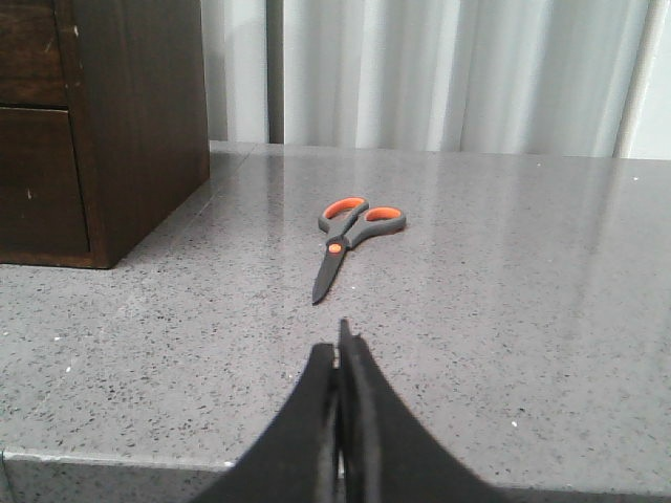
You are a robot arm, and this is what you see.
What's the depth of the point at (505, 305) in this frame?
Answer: 34.9 cm.
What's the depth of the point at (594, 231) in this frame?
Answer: 49.1 cm.
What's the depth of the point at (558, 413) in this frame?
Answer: 25.2 cm.
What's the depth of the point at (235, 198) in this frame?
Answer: 53.8 cm.
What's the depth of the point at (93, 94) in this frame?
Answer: 33.4 cm.
